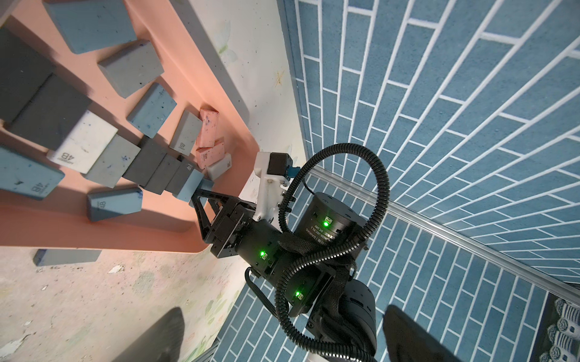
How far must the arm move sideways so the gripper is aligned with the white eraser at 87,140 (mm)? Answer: left by 156 mm
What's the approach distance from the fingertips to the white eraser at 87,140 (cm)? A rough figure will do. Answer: 10 cm
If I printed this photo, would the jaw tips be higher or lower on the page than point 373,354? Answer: higher
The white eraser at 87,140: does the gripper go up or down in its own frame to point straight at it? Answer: up
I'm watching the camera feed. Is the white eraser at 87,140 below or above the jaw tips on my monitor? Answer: above
